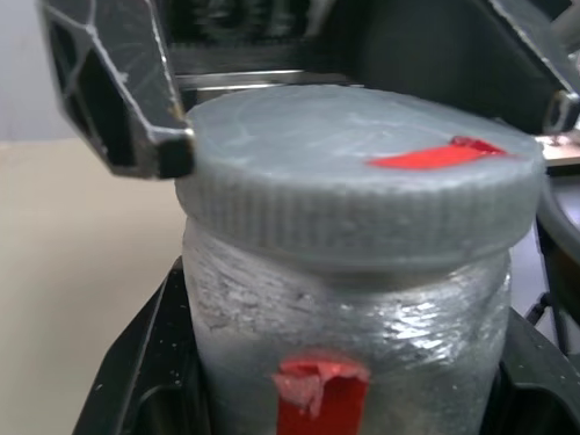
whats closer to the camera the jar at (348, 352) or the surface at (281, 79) jar at (348, 352)
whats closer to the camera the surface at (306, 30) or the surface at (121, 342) surface at (121, 342)
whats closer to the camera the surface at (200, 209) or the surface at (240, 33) surface at (200, 209)
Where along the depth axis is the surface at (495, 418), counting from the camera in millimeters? 62
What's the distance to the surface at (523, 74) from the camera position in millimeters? 63
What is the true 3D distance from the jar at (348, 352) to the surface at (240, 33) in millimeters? 63
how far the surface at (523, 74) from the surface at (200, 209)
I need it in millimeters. 47
